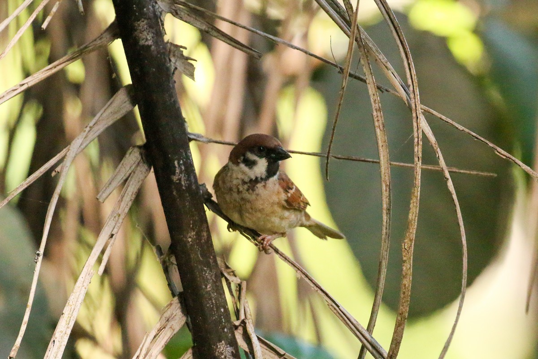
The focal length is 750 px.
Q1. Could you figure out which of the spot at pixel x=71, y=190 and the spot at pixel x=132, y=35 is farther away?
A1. The spot at pixel x=71, y=190.

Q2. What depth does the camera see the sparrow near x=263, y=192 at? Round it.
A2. 0.44 m.

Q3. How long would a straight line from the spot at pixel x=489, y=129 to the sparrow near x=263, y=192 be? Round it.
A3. 0.15 m.

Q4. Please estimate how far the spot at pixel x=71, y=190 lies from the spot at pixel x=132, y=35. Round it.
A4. 0.17 m.

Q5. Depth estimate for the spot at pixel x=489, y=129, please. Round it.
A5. 0.47 m.

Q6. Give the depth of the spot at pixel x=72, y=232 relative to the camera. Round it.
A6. 0.41 m.

